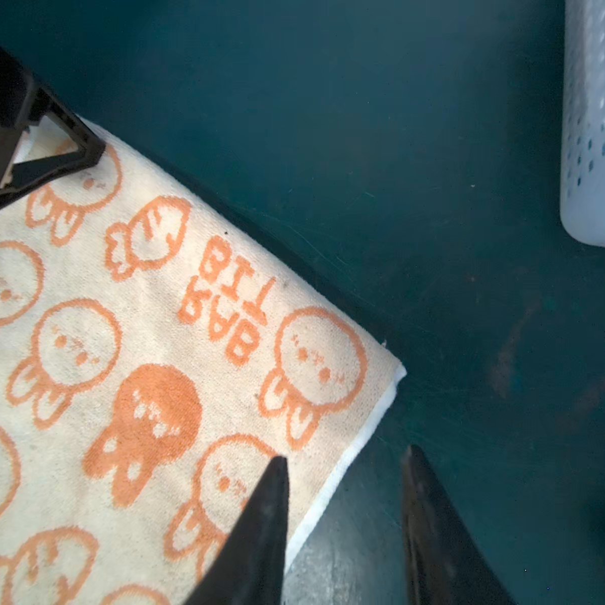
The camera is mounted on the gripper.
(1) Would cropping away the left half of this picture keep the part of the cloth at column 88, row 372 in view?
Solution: No.
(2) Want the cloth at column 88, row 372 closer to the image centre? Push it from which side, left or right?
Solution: Left.
